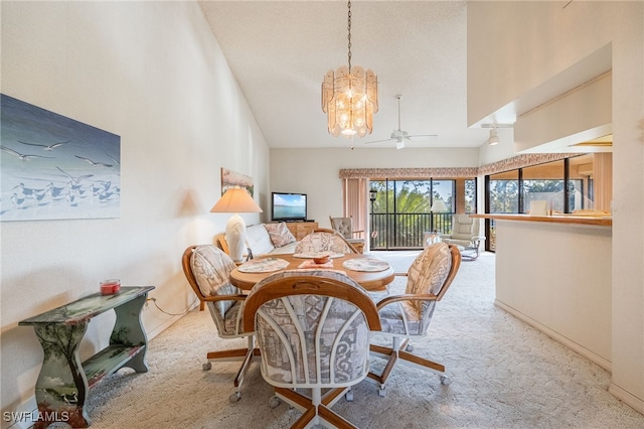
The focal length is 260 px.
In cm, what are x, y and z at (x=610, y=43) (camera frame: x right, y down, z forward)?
(163, -97, 149)

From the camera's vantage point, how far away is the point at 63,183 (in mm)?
1462

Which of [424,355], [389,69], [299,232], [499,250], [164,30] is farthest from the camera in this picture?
[299,232]

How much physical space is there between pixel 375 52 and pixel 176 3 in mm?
2459

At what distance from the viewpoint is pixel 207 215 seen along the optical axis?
328 cm

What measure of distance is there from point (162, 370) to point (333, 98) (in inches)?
95.4

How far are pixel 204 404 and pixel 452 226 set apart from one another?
6.01 meters

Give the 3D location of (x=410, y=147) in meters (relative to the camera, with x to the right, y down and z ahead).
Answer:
(2.22, -1.69, 6.63)

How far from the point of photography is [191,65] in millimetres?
2906

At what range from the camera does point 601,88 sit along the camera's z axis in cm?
188

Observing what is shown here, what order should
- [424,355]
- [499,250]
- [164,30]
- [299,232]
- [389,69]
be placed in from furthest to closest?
[299,232]
[389,69]
[499,250]
[164,30]
[424,355]

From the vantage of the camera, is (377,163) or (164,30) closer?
(164,30)

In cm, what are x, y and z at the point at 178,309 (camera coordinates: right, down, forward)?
(-144, 96, 264)

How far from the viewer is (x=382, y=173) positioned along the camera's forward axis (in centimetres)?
654

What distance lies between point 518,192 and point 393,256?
9.47 feet

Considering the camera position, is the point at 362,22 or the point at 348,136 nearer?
the point at 348,136

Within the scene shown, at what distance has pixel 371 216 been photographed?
6.99 m

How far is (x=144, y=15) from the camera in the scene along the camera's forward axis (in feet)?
7.02

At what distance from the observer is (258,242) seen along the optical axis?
13.4 ft

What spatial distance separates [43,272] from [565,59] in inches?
134

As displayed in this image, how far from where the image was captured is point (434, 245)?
1760 mm

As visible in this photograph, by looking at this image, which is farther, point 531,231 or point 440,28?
point 440,28

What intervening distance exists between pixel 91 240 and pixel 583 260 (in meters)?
3.43
